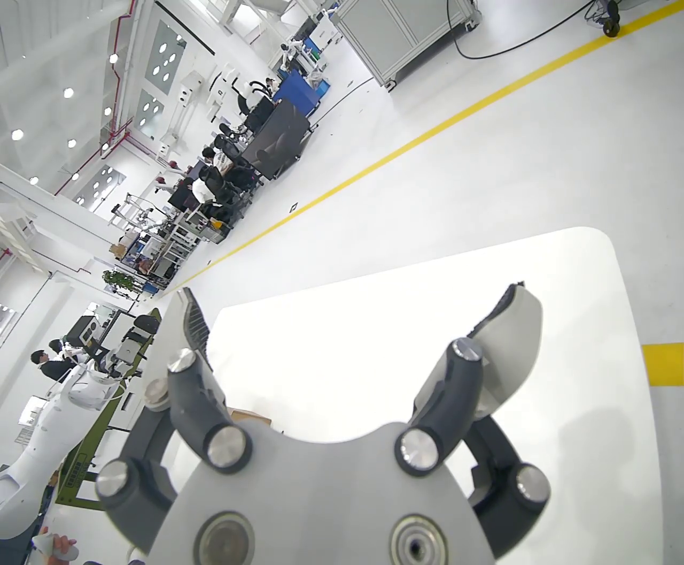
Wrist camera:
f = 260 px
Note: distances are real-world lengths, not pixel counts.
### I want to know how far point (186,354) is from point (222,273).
315 centimeters.

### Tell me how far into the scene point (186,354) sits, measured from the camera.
8 centimeters.

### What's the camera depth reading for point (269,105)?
284 centimeters.

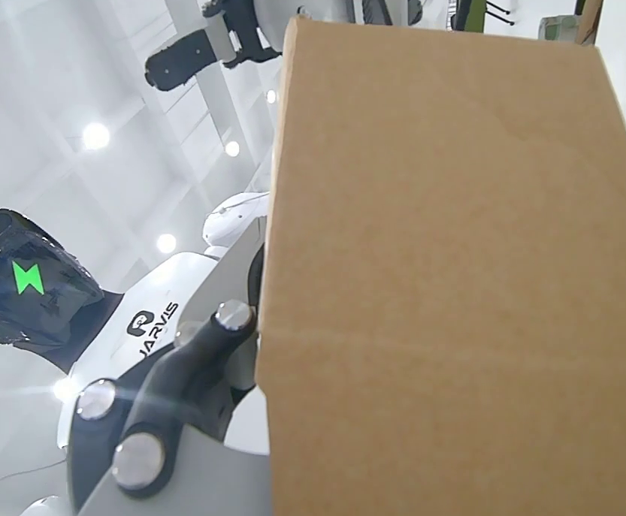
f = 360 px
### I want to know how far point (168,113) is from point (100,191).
124 centimeters.

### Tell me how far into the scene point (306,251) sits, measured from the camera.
6 centimeters.

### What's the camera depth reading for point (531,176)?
7 centimeters.

